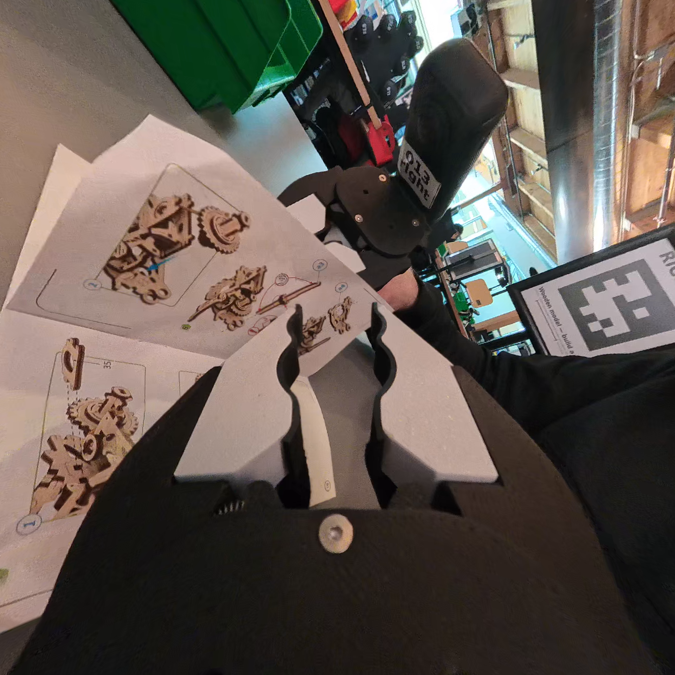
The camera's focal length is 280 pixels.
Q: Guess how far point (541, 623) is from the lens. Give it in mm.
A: 40
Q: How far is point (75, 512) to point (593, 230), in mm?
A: 5460
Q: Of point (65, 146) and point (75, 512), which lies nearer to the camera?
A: point (75, 512)
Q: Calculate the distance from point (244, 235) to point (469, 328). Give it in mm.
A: 3151
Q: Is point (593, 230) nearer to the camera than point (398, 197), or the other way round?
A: point (398, 197)
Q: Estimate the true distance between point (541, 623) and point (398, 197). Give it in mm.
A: 214
